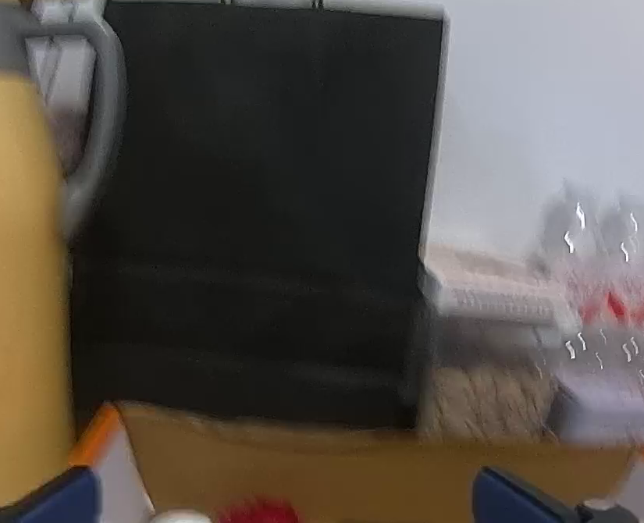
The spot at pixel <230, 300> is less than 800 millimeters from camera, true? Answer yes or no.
yes
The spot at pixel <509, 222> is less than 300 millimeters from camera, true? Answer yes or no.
no
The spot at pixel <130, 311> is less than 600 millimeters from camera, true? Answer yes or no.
yes
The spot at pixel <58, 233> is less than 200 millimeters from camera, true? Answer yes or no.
no
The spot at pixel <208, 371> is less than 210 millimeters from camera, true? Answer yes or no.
no
